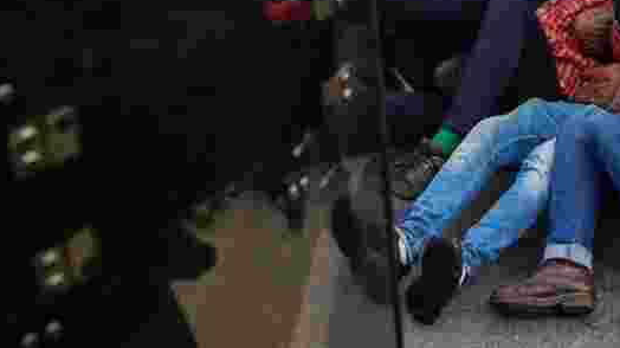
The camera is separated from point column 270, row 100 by 3.26 metres.
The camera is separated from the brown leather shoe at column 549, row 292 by 4.74 metres.
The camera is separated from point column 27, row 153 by 3.00 metres.
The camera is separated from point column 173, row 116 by 3.14 metres.
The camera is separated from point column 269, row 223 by 3.30 metres.
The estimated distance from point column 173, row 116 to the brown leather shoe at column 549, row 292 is 1.88 metres.
